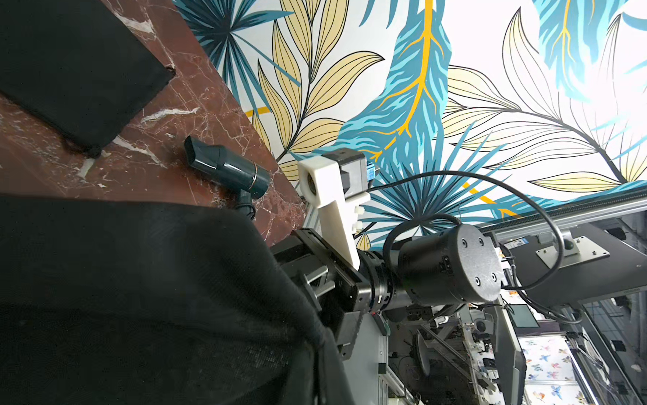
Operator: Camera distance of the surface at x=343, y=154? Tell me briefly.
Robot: The surface at x=343, y=154 lies at roughly 184 millimetres from the camera.
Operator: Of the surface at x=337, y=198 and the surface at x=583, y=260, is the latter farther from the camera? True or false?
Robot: True.
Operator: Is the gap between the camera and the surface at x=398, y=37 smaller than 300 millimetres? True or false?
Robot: False.
